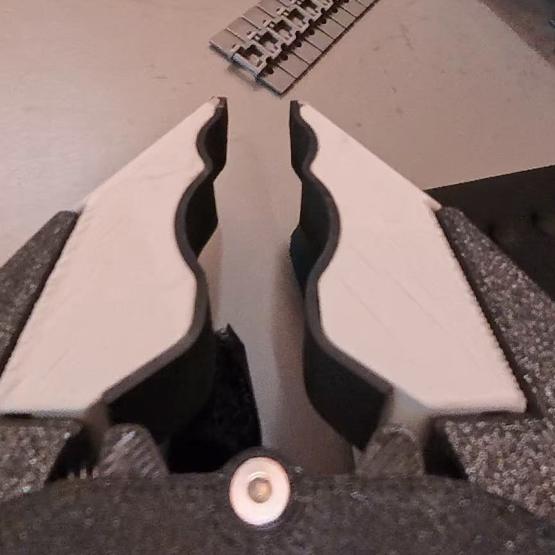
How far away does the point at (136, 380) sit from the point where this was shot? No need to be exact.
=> 7 cm
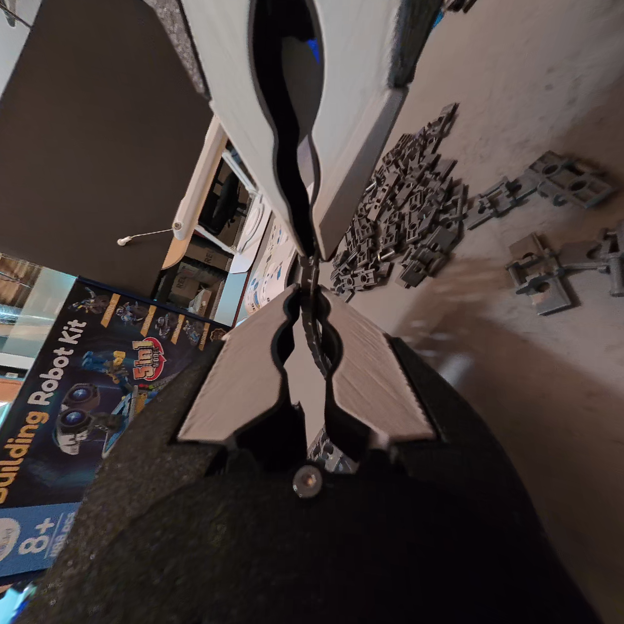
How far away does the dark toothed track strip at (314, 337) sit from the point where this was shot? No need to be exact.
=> 13 cm
